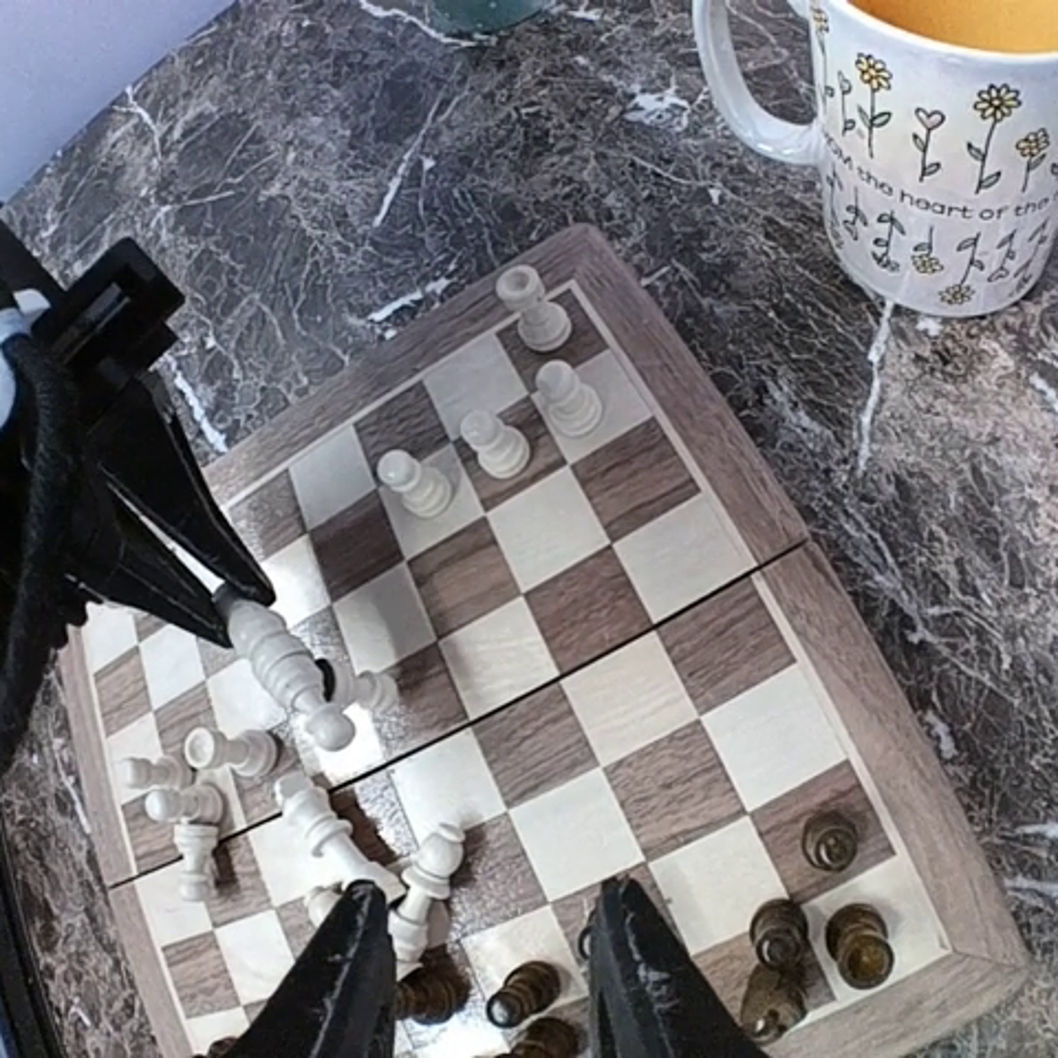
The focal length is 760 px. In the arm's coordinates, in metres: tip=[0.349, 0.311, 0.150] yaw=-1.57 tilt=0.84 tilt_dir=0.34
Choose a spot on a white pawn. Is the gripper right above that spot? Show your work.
White pawn: at (501, 450)
Spot straight below the gripper: (635, 846)
Error right in the image ≈ -0.034 m
Error up in the image ≈ 0.118 m
Image right, in the arm's axes = (cos(yaw), sin(yaw)) = (cos(-1.57), sin(-1.57)) = (0.001, -1.000)
Image up, in the arm's axes = (-sin(yaw), cos(yaw)) = (1.000, 0.001)
Move = error right · image right + error up · image up = -0.034 · (0.001, -1.000) + 0.118 · (1.000, 0.001) = (0.118, 0.034) m
Goal = tip + move = (0.349, 0.311) + (0.118, 0.034) = (0.467, 0.345) m
Distance to move = √(0.118² + 0.034²) = 0.123 m
Lined up (within 0.02 m)? 0.123 ≥ 0.02, so no
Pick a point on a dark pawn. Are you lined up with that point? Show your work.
Dark pawn: at (532, 990)
Spot straight below the gripper: (635, 846)
Error right in the image ≈ -0.026 m
Error up in the image ≈ -0.040 m
Image right, in the arm's axes = (cos(yaw), sin(yaw)) = (cos(-1.57), sin(-1.57)) = (0.001, -1.000)
Image up, in the arm's axes = (-sin(yaw), cos(yaw)) = (1.000, 0.001)
Move = error right · image right + error up · image up = -0.026 · (0.001, -1.000) + (-0.040) · (1.000, 0.001) = (-0.040, 0.026) m
Goal = tip + move = (0.349, 0.311) + (-0.040, 0.026) = (0.309, 0.337) m
Distance to move = √((-0.040)² + 0.026²) = 0.048 m
Lined up (within 0.02 m)? 0.048 ≥ 0.02, so no
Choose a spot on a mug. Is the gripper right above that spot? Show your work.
Mug: at (946, 144)
Spot straight below the gripper: (635, 846)
Error right in the image ≈ 0.106 m
Error up in the image ≈ 0.158 m
Image right, in the arm's axes = (cos(yaw), sin(yaw)) = (cos(-1.57), sin(-1.57)) = (0.001, -1.000)
Image up, in the arm's axes = (-sin(yaw), cos(yaw)) = (1.000, 0.001)
Move = error right · image right + error up · image up = 0.106 · (0.001, -1.000) + 0.158 · (1.000, 0.001) = (0.158, -0.106) m
Goal = tip + move = (0.349, 0.311) + (0.158, -0.106) = (0.507, 0.205) m
Distance to move = √(0.158² + (-0.106)²) = 0.190 m
Lined up (within 0.02 m)? 0.190 ≥ 0.02, so no
